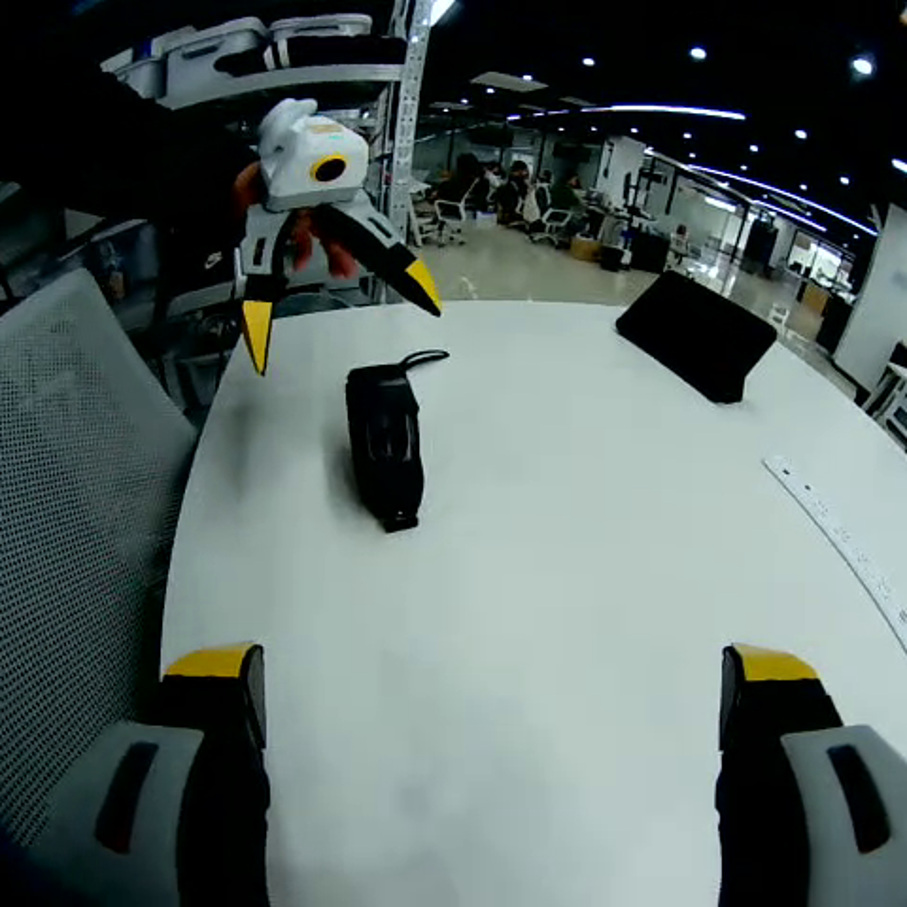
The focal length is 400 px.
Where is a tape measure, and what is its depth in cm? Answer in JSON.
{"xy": [384, 443], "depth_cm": 24.5}
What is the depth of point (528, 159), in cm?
470.3
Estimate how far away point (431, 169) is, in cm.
452.0
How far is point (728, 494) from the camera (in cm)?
33.8
